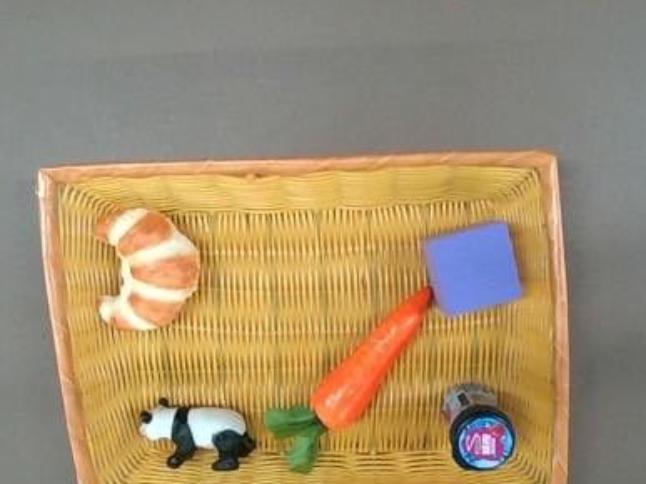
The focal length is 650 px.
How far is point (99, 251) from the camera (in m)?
0.533
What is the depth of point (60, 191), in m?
0.499
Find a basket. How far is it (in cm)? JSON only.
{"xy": [306, 244], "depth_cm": 55.4}
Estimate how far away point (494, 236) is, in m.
0.491
